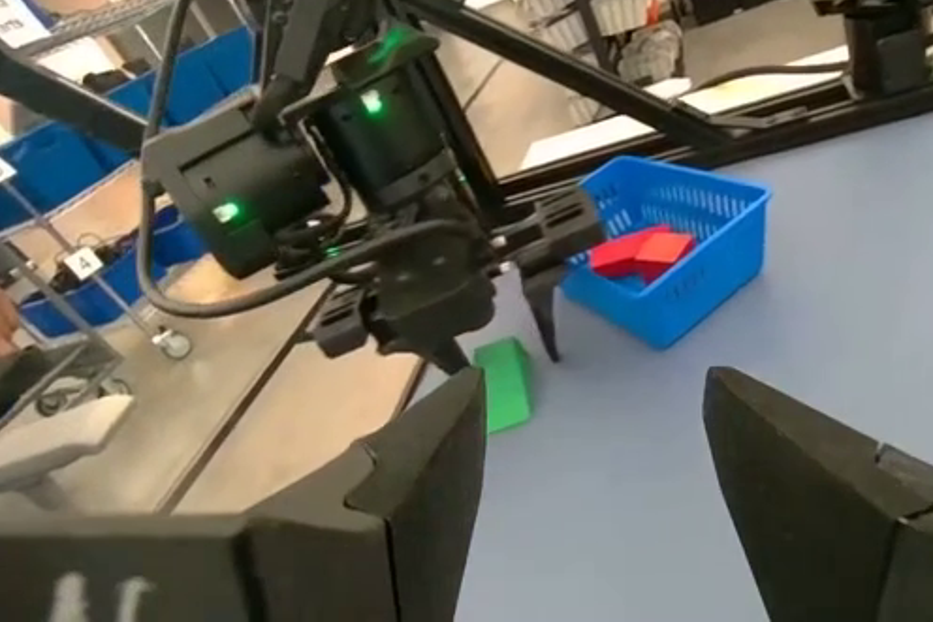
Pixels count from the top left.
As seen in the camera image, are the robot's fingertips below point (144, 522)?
No.
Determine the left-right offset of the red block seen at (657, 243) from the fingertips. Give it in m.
Right 0.072 m.
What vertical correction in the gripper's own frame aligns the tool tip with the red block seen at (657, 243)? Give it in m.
Down 0.063 m.
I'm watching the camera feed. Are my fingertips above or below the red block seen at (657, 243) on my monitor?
Below.
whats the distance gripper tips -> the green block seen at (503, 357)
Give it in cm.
Around 29.4 cm.
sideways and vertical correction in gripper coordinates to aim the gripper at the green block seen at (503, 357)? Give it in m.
Left 0.033 m and down 0.128 m.
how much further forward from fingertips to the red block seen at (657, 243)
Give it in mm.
Around 305 mm.
